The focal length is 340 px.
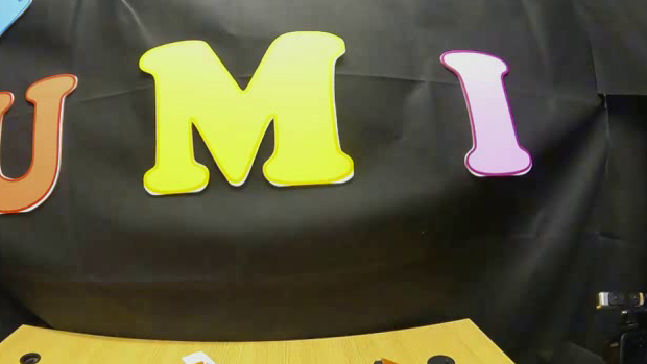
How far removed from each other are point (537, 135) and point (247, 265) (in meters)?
0.667

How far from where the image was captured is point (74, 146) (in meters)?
0.487

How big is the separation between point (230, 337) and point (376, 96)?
0.583 m

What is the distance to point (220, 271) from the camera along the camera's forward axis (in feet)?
1.803

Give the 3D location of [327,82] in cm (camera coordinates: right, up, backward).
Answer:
(0.8, 19.3, -54.9)

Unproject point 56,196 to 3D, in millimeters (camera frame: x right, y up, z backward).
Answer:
(-501, -9, -486)

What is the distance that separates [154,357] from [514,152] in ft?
2.822

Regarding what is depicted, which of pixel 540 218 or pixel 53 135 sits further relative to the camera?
pixel 540 218

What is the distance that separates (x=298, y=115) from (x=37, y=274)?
2.156 ft

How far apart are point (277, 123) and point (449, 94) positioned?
0.319 m

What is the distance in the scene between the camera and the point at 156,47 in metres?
0.500

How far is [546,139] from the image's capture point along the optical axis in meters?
0.616

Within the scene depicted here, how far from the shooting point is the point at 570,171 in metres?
0.635

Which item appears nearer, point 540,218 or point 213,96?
point 213,96

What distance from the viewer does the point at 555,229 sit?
639 mm

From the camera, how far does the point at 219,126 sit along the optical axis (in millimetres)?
528

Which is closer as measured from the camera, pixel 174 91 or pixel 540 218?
pixel 174 91

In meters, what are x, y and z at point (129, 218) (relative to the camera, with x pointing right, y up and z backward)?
(-0.340, -0.063, -0.514)

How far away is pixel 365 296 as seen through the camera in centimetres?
59.5

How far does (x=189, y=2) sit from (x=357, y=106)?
1.268ft

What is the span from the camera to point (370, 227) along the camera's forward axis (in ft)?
1.896
